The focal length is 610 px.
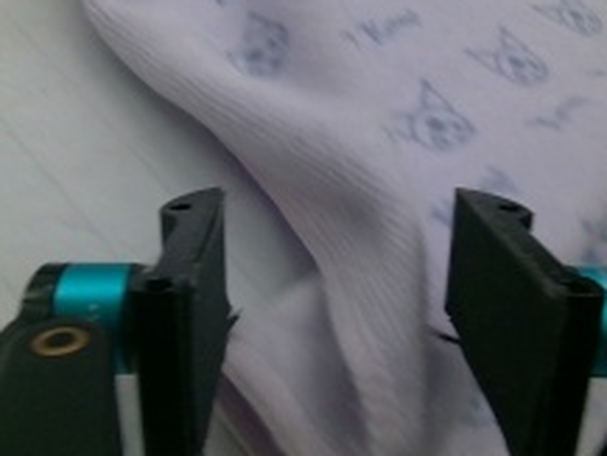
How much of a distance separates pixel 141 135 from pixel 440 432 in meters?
0.092

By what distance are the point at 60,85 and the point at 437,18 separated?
0.404 ft

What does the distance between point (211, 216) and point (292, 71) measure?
0.070 meters

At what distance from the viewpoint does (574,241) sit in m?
0.143

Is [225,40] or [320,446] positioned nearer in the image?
[320,446]

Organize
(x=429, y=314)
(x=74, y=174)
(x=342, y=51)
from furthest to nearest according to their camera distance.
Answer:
(x=342, y=51) > (x=74, y=174) > (x=429, y=314)

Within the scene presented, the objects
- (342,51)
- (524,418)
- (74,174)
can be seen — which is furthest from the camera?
(342,51)

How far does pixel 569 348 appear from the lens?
71mm

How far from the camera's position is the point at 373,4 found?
19.3 cm

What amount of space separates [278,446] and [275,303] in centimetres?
2.4

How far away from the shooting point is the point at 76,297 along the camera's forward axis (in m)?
0.075

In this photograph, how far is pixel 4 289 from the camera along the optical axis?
11.1 cm

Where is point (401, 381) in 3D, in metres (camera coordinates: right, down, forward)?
(0.015, 0.024, 0.095)

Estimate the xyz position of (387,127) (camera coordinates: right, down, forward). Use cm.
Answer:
(2.0, -2.4, 14.8)

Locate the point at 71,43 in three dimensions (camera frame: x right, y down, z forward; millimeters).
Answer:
(-60, -48, 154)

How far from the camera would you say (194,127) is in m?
0.144

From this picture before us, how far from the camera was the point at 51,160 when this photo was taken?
13.1 cm

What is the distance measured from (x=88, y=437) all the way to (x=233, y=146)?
79mm

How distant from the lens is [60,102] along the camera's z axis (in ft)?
0.463

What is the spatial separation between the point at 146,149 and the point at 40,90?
30mm

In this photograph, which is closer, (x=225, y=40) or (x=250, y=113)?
(x=250, y=113)

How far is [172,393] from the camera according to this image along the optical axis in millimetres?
71

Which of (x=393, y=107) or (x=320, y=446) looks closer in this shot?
(x=320, y=446)
